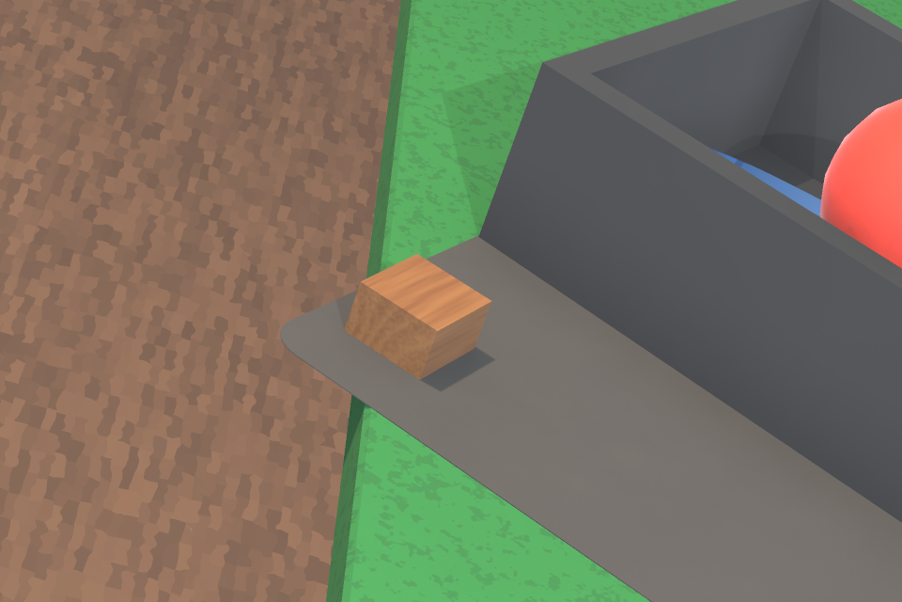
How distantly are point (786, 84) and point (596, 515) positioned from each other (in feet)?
1.028

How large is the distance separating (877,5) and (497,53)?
10.67 inches

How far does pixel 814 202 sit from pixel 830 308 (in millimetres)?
168

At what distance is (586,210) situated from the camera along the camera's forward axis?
91.8 centimetres

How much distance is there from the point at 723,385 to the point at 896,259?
79 mm

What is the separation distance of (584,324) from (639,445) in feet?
0.233

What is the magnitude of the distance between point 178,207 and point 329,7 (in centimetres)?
48.7

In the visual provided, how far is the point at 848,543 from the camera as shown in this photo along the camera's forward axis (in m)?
0.851

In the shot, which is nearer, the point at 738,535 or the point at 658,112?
the point at 738,535

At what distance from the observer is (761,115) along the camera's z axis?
3.512ft

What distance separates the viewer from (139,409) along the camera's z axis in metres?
1.895

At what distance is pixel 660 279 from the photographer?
90.6 centimetres

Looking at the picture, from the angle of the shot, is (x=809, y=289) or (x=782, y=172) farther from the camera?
(x=782, y=172)

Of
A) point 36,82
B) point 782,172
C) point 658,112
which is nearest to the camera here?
point 658,112

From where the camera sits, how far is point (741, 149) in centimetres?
107.4

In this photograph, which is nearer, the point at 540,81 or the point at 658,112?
the point at 540,81

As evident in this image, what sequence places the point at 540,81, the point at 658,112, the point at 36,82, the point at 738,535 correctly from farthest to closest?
the point at 36,82 > the point at 658,112 > the point at 540,81 > the point at 738,535

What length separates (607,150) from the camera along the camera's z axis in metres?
0.906

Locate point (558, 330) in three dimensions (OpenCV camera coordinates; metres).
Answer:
(0.038, 0.011, 0.910)

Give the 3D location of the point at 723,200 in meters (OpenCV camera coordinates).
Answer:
(0.094, -0.034, 0.882)

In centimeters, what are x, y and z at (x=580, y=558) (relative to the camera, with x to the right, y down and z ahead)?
(4.0, 8.0, 79.7)

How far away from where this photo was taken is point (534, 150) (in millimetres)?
925

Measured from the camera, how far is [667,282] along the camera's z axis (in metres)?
0.905
